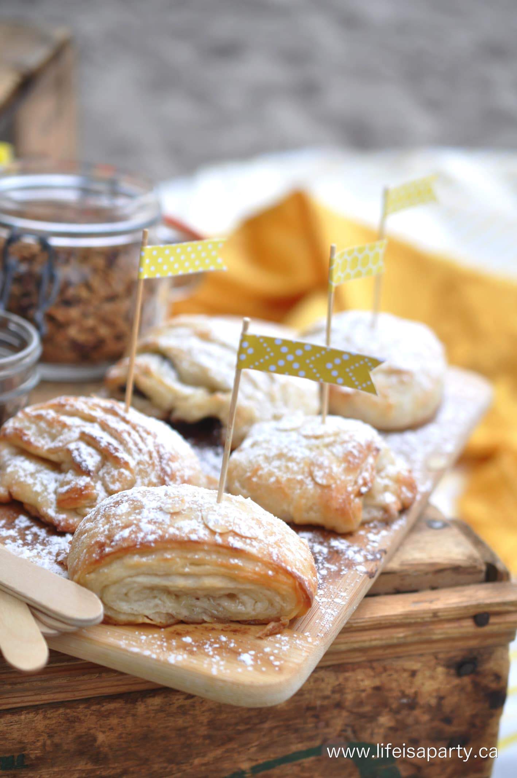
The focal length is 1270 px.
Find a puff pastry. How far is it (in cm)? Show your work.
Location: (190, 560)
Edges: (71, 546), (314, 572)
Span in pixels = sqrt((314 - 71)^2 + (572 - 546)^2) = 244 px
Real span ≈ 7.8 cm
Distance = focal length * real span / span in pixels = 1270 * 7.8 / 244 = 40.6 cm
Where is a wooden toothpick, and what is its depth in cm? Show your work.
Location: (231, 421)
Edges: (219, 502), (245, 318)
Span in pixels = sqrt((245 - 219)^2 + (502 - 318)^2) = 186 px
Real span ≈ 6.1 cm
Distance = focal length * real span / span in pixels = 1270 * 6.1 / 186 = 41.7 cm
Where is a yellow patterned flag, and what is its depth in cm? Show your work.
Location: (307, 362)
Edges: (240, 348), (369, 373)
Span in pixels = sqrt((369 - 240)^2 + (373 - 348)^2) = 131 px
Real span ≈ 4.2 cm
Distance = focal length * real span / span in pixels = 1270 * 4.2 / 131 = 40.7 cm
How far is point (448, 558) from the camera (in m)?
0.48
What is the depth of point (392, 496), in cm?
48.3
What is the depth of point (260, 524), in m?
0.41
